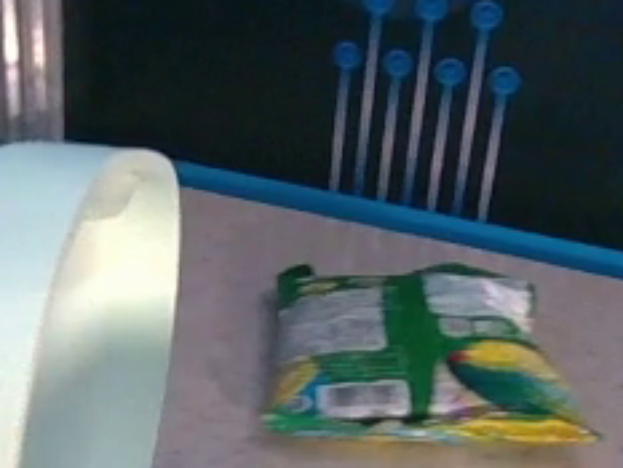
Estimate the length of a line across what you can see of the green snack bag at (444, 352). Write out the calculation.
Physical size ≈ 12.0 cm
Edge pixels: (273, 347), (545, 355)
Apparent size = √((545 - 273)² + (355 - 347)²) = 272 px
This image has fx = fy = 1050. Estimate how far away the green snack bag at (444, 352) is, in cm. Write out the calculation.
Depth = focal length · physical size / apparent size = 1050 · 12.0 / 272 = 46.3 cm
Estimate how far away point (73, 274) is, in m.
0.086
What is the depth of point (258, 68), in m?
0.738
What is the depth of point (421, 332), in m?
0.457
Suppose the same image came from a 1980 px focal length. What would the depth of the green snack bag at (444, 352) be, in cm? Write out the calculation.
Depth = focal length · physical size / apparent size = 1980 · 12.0 / 272 = 87.4 cm
